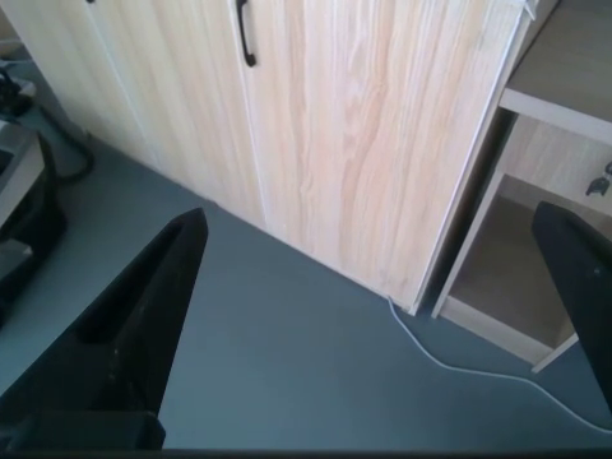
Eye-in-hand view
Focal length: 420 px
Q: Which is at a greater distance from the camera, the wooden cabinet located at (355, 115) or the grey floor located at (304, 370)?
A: grey floor
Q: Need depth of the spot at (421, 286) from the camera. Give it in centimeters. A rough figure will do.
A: 88
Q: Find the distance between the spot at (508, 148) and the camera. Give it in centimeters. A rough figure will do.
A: 58
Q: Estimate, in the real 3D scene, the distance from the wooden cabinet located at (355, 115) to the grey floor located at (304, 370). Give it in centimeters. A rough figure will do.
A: 59
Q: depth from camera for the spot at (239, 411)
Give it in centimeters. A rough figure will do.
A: 91
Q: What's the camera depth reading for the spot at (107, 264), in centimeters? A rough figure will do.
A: 110
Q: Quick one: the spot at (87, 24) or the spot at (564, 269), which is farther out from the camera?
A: spot at (87, 24)
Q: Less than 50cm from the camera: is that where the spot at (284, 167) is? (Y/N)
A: N.
